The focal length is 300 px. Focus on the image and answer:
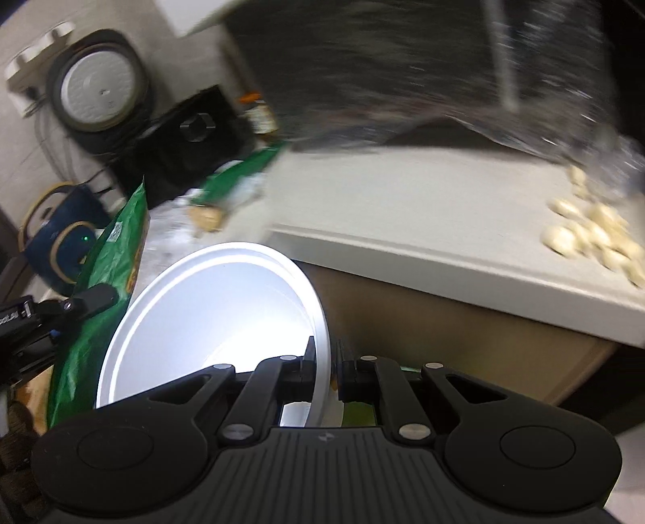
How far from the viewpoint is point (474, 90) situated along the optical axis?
0.735 ft

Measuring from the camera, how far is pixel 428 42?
0.683 feet

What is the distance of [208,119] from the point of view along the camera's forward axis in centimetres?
44.4

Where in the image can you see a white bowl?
[214, 323]

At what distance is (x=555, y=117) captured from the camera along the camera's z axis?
197 millimetres

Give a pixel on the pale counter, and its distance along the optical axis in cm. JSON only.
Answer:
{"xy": [423, 210], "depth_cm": 27.8}

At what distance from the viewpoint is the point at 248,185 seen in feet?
1.411

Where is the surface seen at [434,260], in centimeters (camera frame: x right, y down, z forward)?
(8.9, -1.0, 23.6)

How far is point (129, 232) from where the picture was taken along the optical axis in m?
0.188

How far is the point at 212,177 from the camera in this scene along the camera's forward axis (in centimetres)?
39.5

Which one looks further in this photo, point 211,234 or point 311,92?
point 211,234

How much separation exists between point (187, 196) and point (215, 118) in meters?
0.156

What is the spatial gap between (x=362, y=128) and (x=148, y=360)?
0.348 metres

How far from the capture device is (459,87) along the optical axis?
232mm

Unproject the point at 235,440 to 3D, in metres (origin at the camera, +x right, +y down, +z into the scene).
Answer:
(-0.019, 0.035, 0.053)

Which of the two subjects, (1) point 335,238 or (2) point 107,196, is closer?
(1) point 335,238

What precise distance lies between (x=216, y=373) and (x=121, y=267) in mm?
155

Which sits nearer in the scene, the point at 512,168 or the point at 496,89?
the point at 496,89

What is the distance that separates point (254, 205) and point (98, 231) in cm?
33.6
